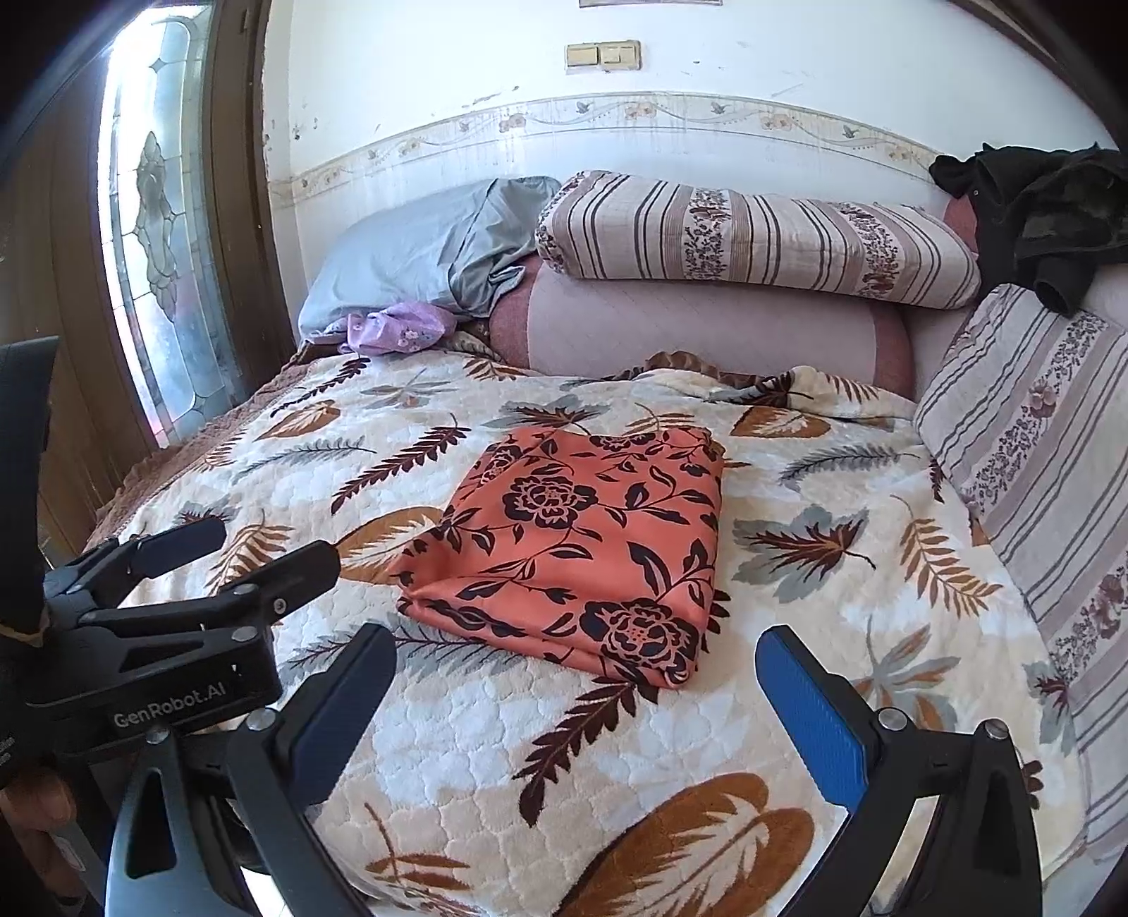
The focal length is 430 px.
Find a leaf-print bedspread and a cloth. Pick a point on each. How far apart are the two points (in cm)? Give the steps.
Leaf-print bedspread: at (503, 781), depth: about 22.4 cm
Cloth: at (573, 549), depth: about 33.3 cm
Gap in the image plane: about 14.2 cm
Depth gap = 33.3 - 22.4 = 10.9 cm
Straight-line distance = sqrt(gap in the image plane^2 + depth gap^2) = sqrt(14.2^2 + 10.9^2) = 17.9 cm
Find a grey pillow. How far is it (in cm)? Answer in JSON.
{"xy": [448, 250], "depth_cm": 75.6}
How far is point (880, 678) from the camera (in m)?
0.25
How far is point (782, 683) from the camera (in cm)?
9.5
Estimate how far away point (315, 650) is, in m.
0.29
